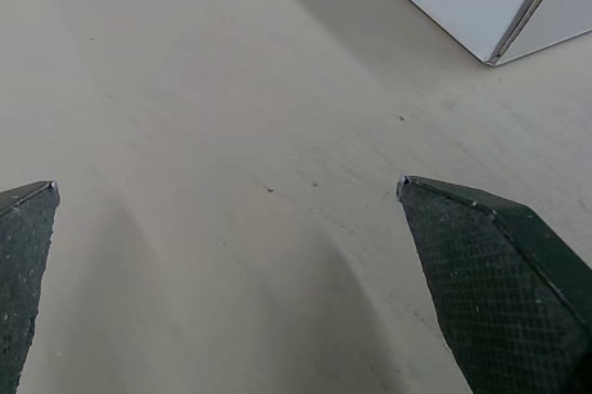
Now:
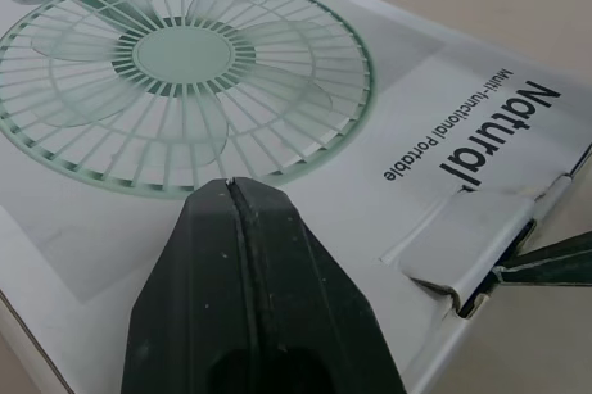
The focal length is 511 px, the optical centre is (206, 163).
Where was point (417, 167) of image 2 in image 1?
out of view
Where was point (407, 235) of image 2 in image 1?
out of view
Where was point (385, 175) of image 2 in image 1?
out of view
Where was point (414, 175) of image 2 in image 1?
out of view
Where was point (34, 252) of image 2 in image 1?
out of view
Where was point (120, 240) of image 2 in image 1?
out of view
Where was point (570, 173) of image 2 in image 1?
out of view
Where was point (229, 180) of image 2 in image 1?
out of view
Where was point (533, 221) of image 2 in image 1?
out of view
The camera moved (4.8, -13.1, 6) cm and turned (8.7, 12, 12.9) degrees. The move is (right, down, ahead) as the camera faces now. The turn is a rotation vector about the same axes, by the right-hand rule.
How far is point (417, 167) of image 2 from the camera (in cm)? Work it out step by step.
Match in image 1: out of view, so can't triangulate
Depth ≈ 12.0 cm
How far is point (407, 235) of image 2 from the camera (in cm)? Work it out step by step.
Match in image 1: out of view, so can't triangulate
Depth ≈ 10.7 cm
